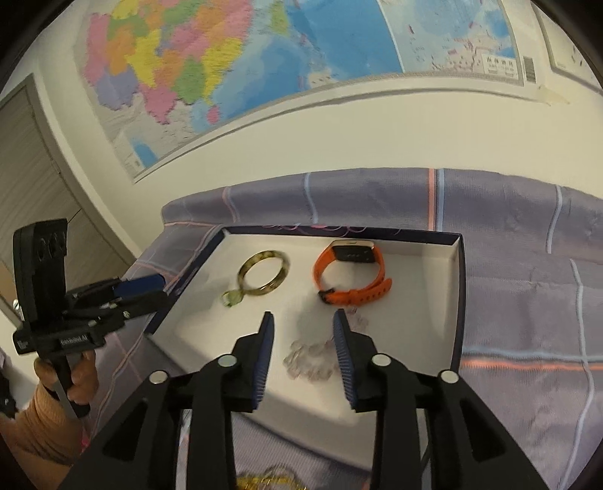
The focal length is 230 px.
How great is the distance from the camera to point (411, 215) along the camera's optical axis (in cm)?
25.1

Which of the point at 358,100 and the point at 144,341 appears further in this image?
the point at 144,341

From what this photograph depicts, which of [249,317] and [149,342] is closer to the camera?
[249,317]

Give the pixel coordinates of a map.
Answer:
[226, 57]

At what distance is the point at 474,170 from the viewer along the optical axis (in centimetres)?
19.1

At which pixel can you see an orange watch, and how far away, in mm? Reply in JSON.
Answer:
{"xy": [350, 271], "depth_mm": 217}

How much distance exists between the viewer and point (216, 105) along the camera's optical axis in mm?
273

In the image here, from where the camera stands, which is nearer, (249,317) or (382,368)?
(382,368)

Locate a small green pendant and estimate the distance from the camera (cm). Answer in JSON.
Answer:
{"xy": [232, 298], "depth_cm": 24.1}

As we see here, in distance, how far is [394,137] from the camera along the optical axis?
0.219 metres

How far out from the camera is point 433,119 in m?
0.179

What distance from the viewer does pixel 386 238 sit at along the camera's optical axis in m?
0.203

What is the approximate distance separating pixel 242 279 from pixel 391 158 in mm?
225

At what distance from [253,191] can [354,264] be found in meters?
0.221

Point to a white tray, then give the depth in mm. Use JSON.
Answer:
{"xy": [414, 294], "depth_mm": 177}

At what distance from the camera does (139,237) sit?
1.015 m

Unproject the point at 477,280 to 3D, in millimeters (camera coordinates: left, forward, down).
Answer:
(-153, 159, 17)

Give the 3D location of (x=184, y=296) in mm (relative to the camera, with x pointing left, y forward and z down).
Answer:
(151, 266, 45)

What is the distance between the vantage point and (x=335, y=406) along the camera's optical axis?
0.458ft

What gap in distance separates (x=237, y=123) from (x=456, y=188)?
1.001 feet

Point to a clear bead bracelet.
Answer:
(308, 358)

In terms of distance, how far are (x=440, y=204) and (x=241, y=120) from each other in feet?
0.945

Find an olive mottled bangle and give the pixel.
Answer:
(264, 255)
